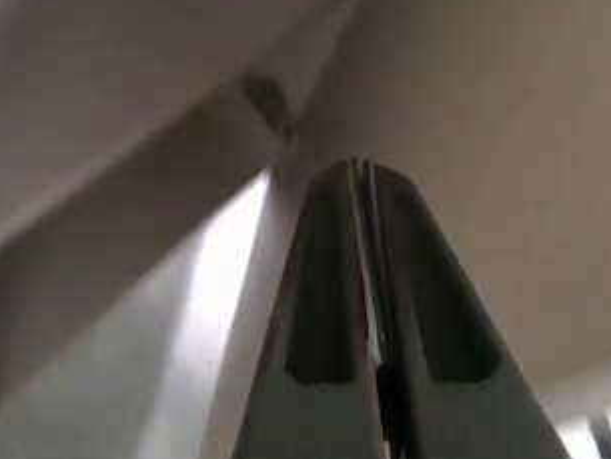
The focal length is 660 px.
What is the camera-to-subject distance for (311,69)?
0.637 m

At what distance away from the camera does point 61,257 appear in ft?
2.045

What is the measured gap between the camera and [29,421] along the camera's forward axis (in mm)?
643

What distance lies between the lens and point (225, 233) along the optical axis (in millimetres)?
803

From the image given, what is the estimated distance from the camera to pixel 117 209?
663 mm

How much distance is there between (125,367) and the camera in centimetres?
70.1

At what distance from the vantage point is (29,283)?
1.977 feet
